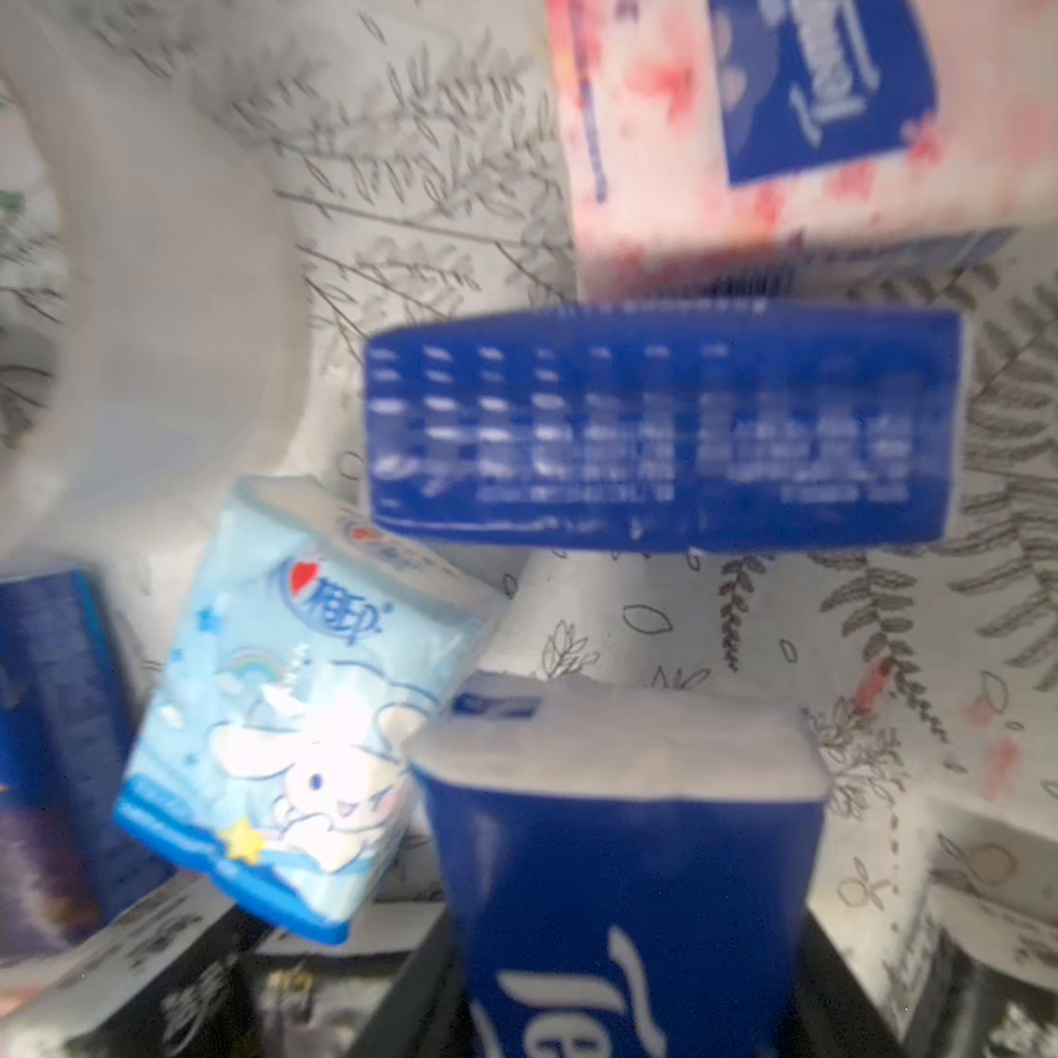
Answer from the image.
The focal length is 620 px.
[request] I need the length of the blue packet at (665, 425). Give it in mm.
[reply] 72mm
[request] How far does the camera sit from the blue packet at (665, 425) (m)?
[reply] 0.076m
